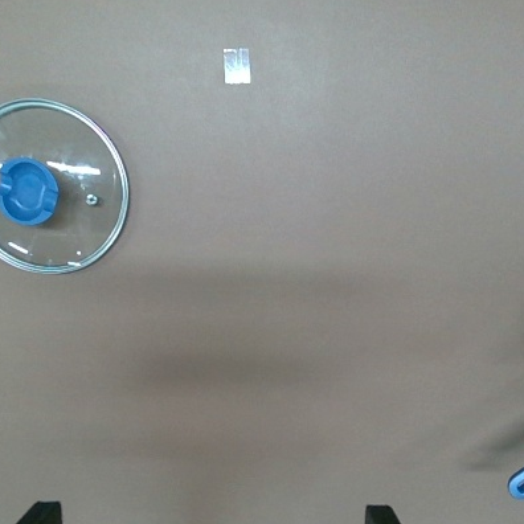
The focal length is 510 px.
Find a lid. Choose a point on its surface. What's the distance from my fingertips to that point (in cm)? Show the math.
Where the fingertips would meet: pixel (216, 513), depth: about 16.4 cm
Lid: pixel (43, 193), depth: about 48.6 cm
Ahead = object depth - fingertip depth = 48.6 - 16.4 = 32.2 cm
Right of the fingertips: about -18.6 cm
Down from the fingertips: about -18.2 cm
Distance = sqrt(ahead^2 + right^2 + down^2) = sqrt(32.2^2 + (-18.6)^2 + (-18.2)^2) = 41.4 cm
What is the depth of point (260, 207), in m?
0.534
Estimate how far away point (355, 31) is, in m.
0.484
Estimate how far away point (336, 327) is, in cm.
57.6
